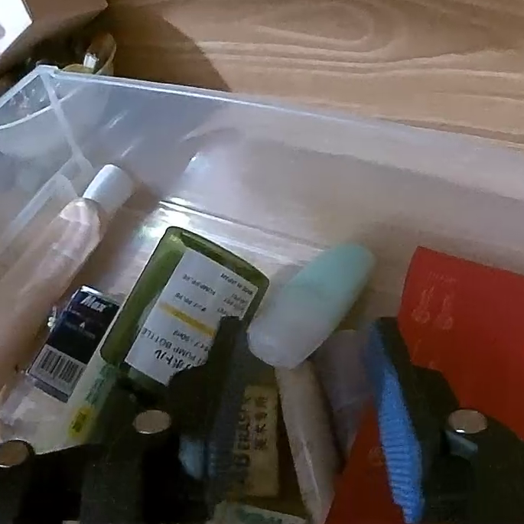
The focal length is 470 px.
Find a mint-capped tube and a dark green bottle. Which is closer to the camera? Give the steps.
Mint-capped tube: at (313, 298), depth ~ 16.2 cm
Dark green bottle: at (183, 314), depth ~ 13.9 cm
Compare the depths: 13.9 < 16.2
Closer to the camera: dark green bottle
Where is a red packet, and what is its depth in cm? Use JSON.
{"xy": [473, 314], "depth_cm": 15.2}
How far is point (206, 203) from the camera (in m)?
0.23
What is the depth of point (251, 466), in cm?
13.8
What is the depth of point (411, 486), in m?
0.07
